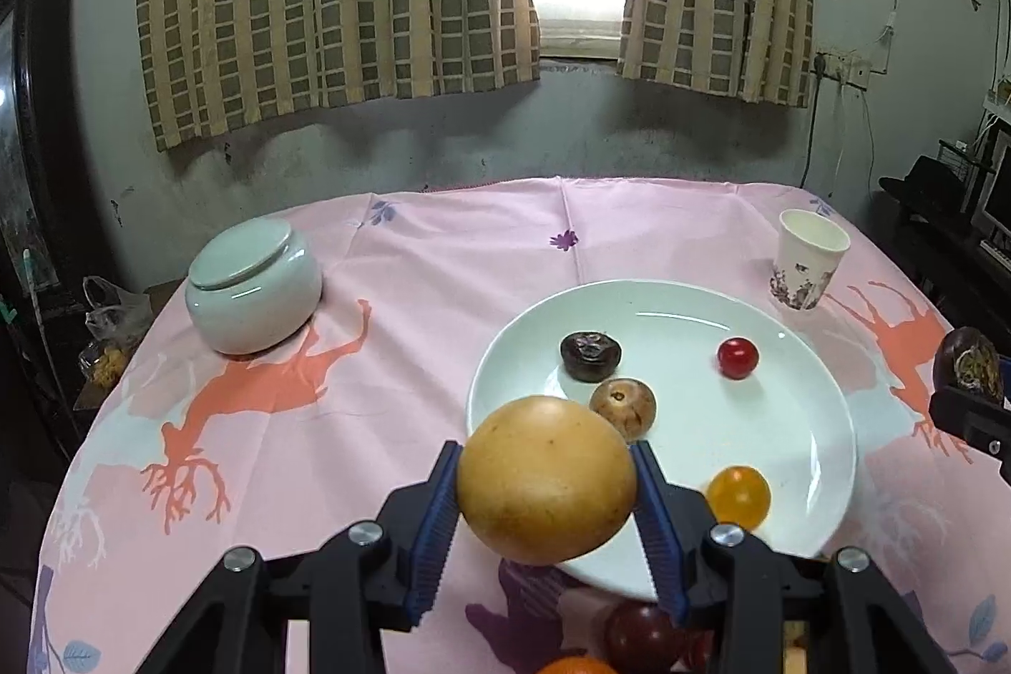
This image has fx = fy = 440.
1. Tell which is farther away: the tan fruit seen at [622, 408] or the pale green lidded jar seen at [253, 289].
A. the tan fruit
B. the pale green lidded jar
B
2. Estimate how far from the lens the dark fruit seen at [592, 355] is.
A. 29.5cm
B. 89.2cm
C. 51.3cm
A
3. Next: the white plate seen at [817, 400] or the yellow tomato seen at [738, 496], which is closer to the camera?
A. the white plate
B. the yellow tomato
B
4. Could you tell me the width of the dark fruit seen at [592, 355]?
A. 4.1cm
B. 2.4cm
A
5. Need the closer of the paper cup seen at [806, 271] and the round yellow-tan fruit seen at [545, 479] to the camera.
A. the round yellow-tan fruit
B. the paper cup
A
